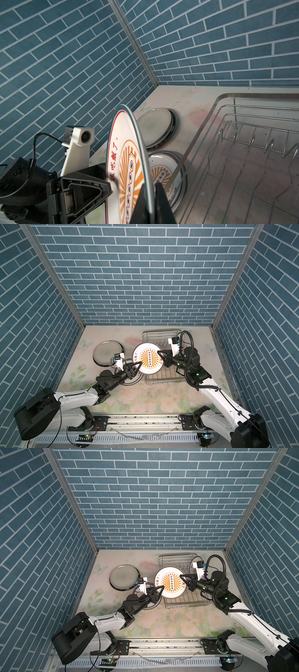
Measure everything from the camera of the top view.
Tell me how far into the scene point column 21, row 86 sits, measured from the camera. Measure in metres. Approximately 0.540 m.
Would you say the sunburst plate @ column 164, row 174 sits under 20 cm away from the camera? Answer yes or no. no
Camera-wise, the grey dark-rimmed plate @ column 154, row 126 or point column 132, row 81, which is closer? Going with the grey dark-rimmed plate @ column 154, row 126.
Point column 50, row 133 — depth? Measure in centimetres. The camera is 61.8 cm from point column 50, row 133.
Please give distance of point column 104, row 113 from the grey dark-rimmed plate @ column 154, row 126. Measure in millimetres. About 365 mm.
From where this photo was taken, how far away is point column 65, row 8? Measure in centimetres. The camera is 59.4 cm from point column 65, row 8.
